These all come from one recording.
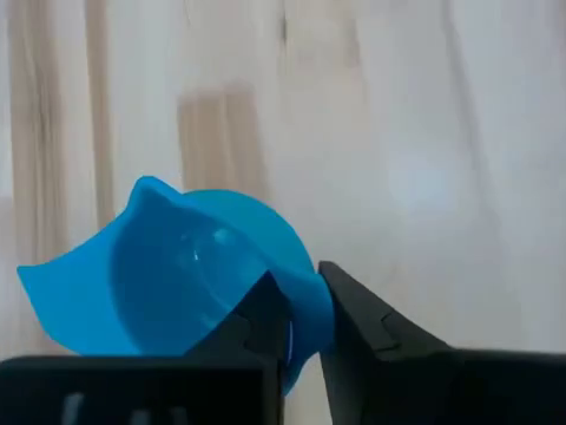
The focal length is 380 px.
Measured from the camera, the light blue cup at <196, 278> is eleven centimetres away.
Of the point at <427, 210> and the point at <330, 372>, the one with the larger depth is the point at <427, 210>.
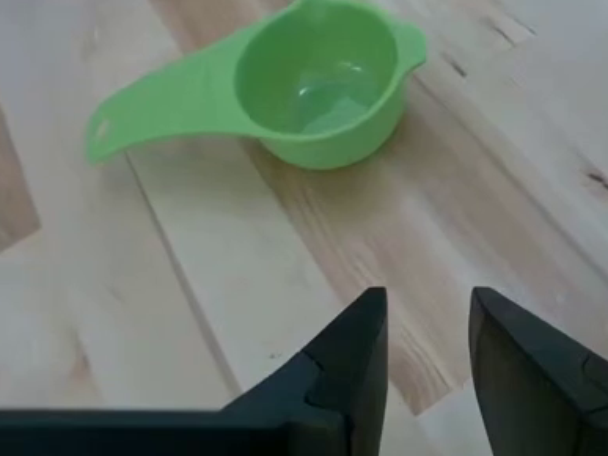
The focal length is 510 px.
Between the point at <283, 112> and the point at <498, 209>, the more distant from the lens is the point at <283, 112>.
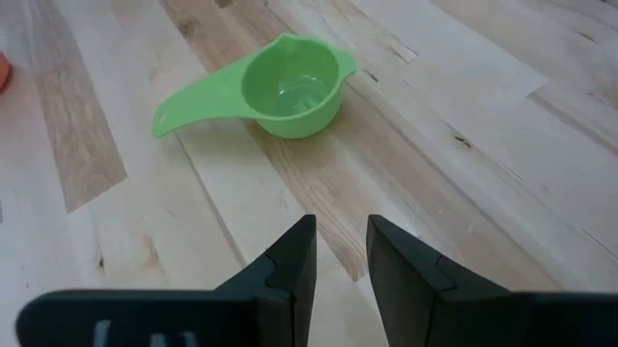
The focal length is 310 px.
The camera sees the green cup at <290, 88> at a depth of twenty-two centimetres.
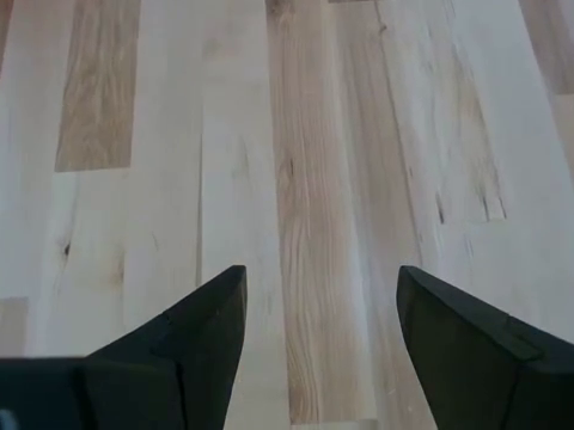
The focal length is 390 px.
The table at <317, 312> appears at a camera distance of twenty-one centimetres.
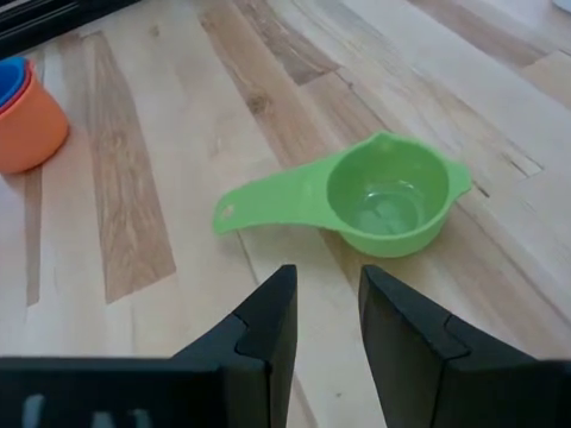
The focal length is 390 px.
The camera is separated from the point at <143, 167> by thirty centimetres.
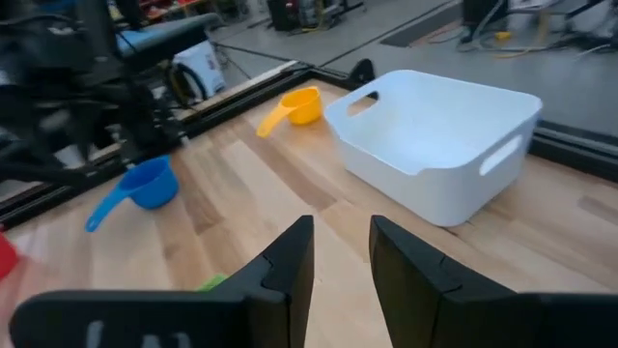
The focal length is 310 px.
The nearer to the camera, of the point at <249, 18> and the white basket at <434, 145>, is the white basket at <434, 145>.
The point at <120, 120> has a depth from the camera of fifty-eight centimetres.
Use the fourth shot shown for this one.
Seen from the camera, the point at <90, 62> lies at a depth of twenty-six centimetres.
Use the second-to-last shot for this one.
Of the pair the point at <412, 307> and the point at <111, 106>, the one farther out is the point at <111, 106>.
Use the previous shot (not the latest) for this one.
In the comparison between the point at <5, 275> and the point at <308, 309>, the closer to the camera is the point at <308, 309>.
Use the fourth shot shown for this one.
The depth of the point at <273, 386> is nineteen centimetres.
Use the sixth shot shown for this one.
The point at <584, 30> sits two hundred seventy-three centimetres from the camera.
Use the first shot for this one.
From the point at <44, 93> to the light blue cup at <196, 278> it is fourteen centimetres.
